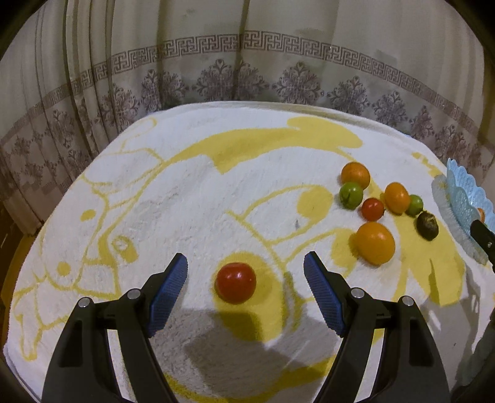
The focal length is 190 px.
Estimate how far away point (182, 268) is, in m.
0.107
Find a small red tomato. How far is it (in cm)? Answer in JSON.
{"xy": [236, 279], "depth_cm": 11.8}
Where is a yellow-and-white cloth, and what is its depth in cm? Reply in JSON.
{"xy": [219, 183], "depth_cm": 20.8}
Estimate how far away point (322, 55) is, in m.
0.333
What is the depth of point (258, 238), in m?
0.166
